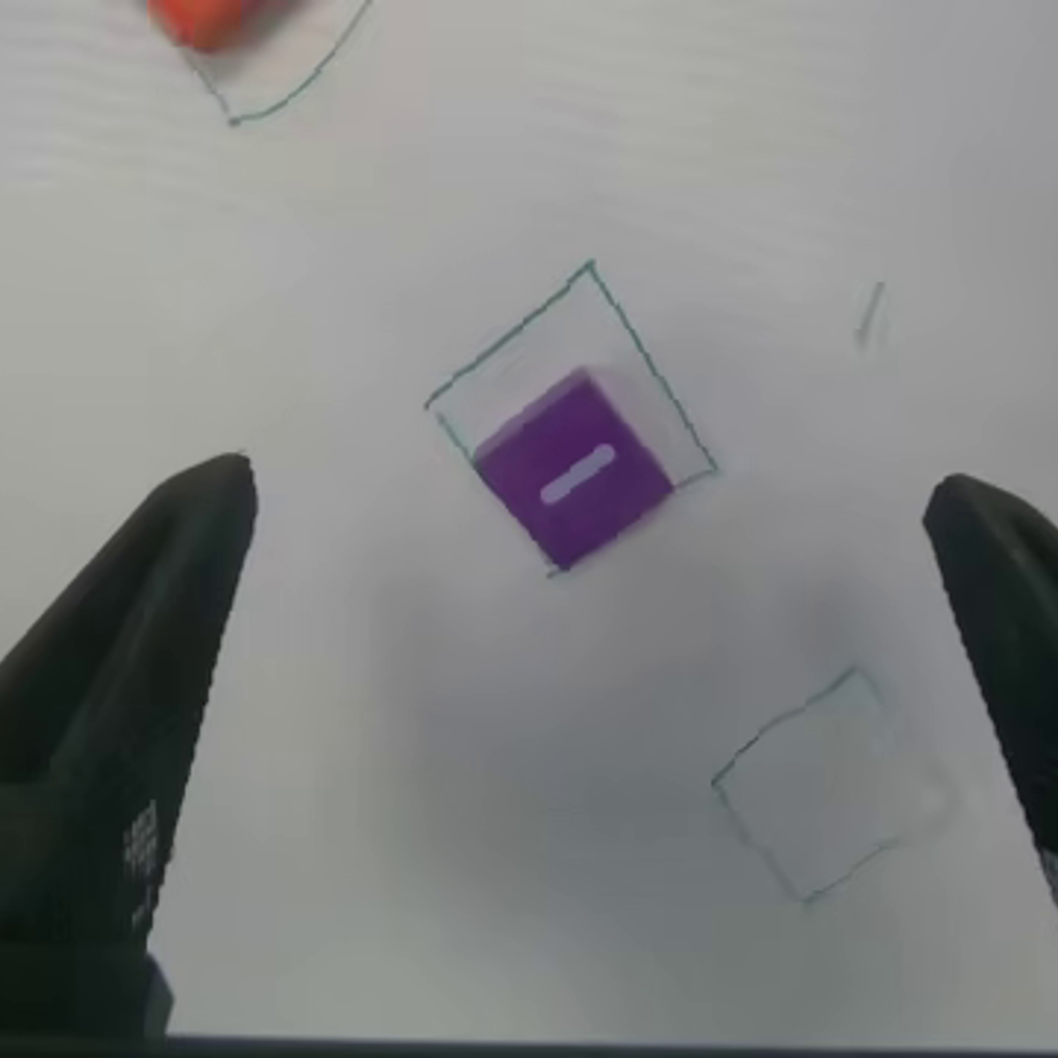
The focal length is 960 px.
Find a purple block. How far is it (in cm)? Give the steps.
Location: (571, 471)
Edge pixels: (525, 412), (619, 533)
Size in the image = sqrt((619 - 525)**2 + (533 - 412)**2) = 153 px
Actual size ~ 3.2 cm
Depth = focal length * actual size / size in the image = 960 * 3.2 / 153 = 20.1 cm
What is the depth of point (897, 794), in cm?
23.4
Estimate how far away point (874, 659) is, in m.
0.223
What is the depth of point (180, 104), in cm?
18.7
